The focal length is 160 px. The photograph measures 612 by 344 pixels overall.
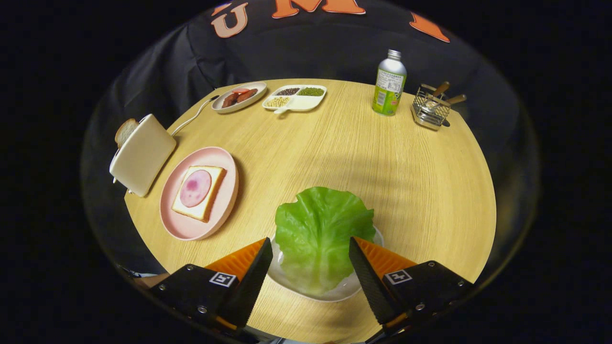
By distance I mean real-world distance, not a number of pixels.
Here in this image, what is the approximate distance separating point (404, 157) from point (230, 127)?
421 millimetres

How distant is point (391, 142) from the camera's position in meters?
0.27

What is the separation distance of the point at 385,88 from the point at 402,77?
0.05 m

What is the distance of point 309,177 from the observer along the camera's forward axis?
0.25 m

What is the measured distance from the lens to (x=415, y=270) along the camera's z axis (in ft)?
0.20

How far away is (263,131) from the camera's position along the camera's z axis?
33.2 cm

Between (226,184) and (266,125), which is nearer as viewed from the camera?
(226,184)

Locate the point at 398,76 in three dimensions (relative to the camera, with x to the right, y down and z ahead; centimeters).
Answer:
(17.4, -22.9, 20.4)

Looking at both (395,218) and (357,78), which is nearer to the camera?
(395,218)

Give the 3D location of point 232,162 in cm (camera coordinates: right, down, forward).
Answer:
(-13.0, -3.1, 24.0)

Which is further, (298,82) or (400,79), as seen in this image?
(298,82)

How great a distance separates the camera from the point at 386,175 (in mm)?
235

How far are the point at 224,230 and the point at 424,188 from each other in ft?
1.10

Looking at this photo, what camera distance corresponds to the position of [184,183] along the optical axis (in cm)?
23.2

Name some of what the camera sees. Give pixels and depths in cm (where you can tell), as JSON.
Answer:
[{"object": "wire basket", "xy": [432, 109]}, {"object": "green bottle", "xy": [389, 83], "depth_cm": 22.9}, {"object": "small white tray", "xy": [334, 292]}, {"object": "green lettuce leaf", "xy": [319, 234]}, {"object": "cream toaster", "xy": [142, 155]}, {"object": "pink plate", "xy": [191, 228], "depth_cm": 19.9}]

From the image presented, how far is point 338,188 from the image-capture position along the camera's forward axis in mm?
234

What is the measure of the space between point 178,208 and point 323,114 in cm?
37.9

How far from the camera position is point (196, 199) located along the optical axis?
21.3cm
